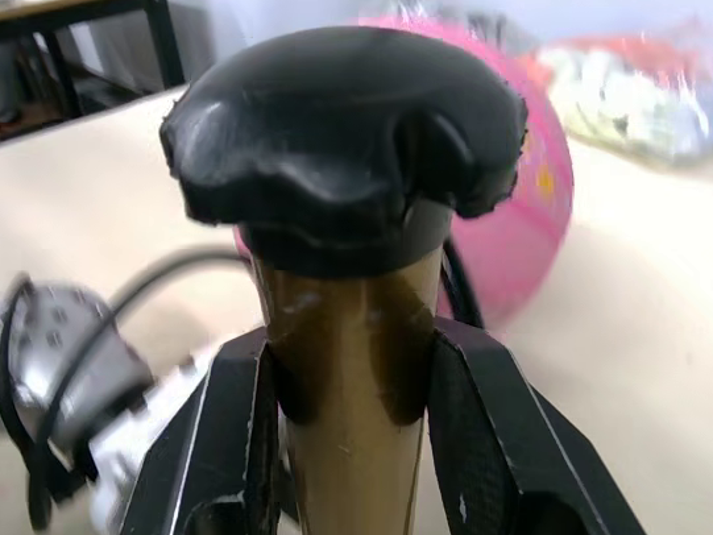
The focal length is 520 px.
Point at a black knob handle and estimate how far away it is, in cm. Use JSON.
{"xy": [323, 140], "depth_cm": 6.0}
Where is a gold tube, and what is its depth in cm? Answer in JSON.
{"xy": [349, 339], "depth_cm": 7.4}
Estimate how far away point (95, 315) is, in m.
0.232
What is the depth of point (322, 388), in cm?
8.2
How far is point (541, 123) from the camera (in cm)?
20.9
